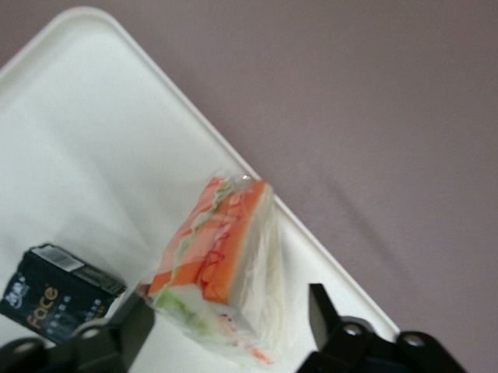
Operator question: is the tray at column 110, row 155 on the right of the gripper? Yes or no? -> no
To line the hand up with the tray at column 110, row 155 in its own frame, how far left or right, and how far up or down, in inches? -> left by 4.1 in and up by 2.7 in
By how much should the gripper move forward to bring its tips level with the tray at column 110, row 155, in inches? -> around 3.7 in
